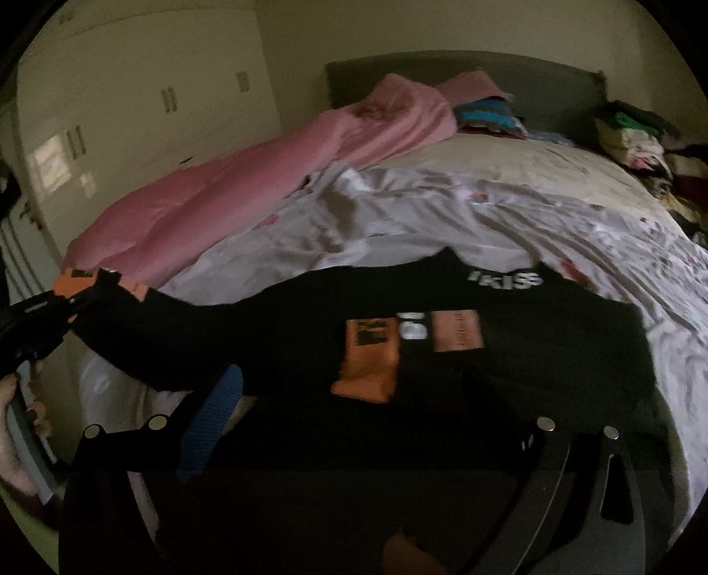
The black sweater located at (443, 354) appears at a camera distance of 8.6 inches.
The wrinkled white sheet located at (443, 212) appears at a camera distance of 16.9 inches.
The surface at (172, 93) appears at a camera distance of 50.3 inches.
The surface at (411, 228) appears at a camera distance of 15.6 inches.
